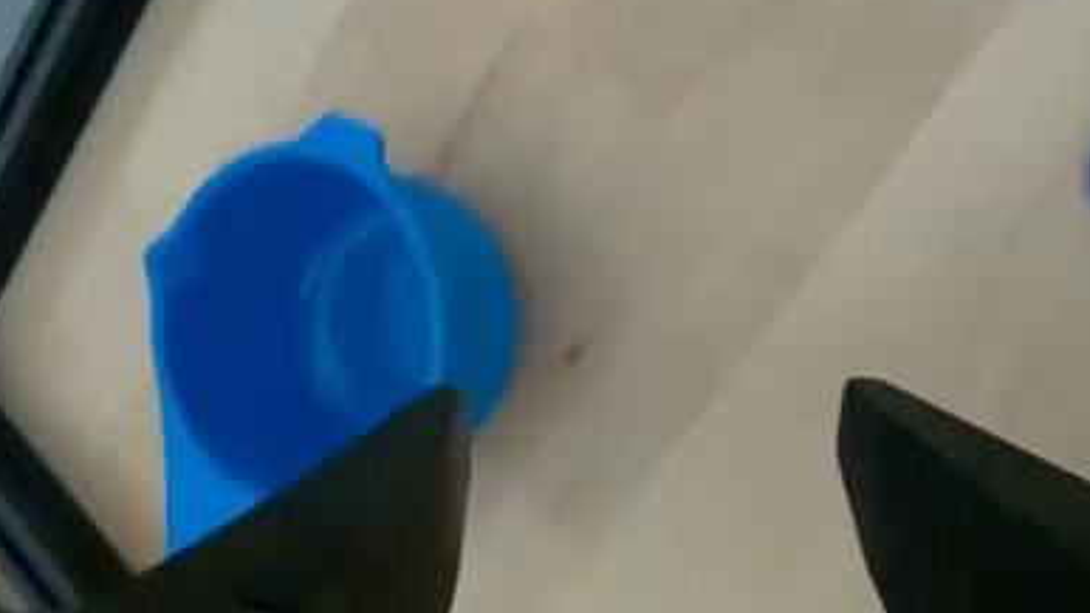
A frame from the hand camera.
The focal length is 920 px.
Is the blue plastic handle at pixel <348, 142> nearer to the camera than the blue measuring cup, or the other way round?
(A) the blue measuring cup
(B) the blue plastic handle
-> (B) the blue plastic handle
